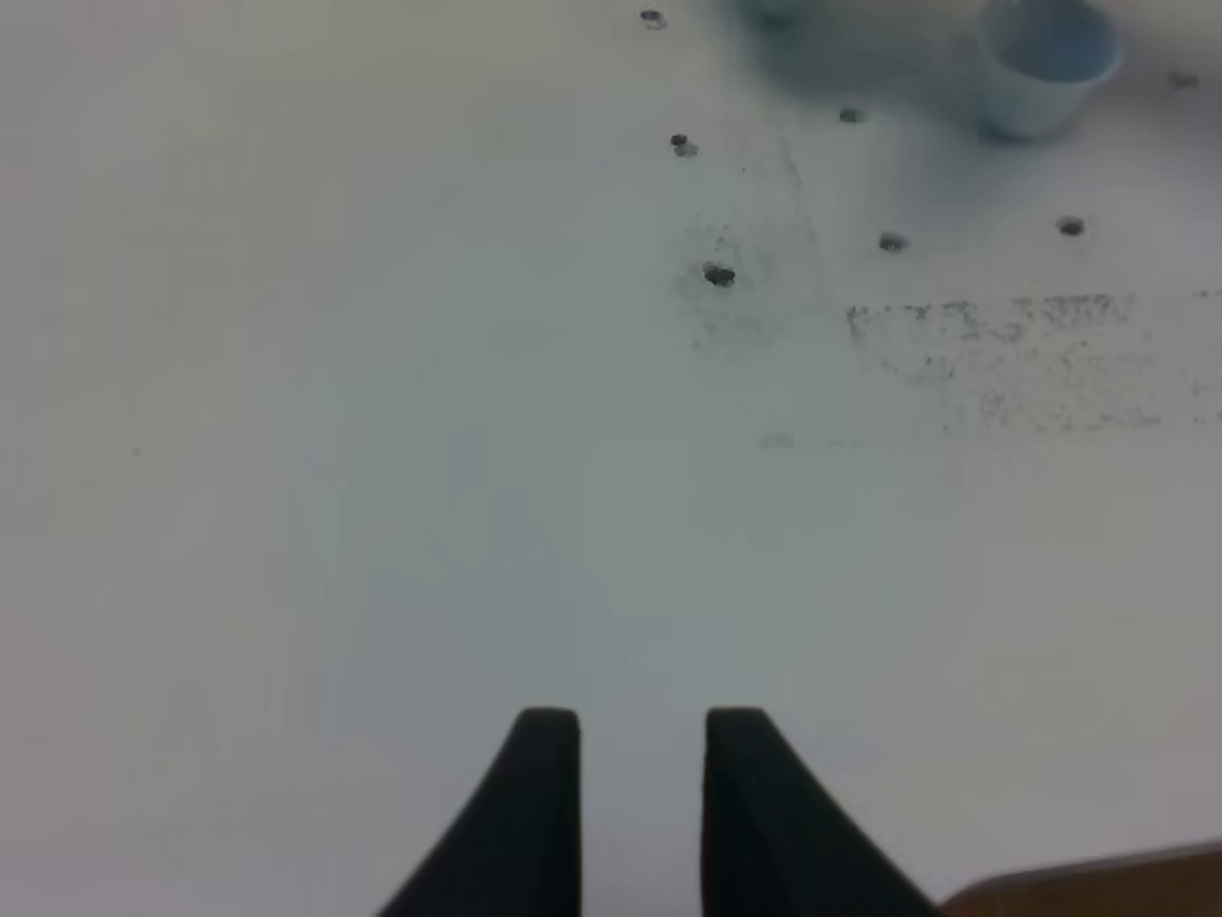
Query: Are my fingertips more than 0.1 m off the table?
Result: Yep
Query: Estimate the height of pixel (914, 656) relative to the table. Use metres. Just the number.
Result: 0.000
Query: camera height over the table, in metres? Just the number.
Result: 0.325
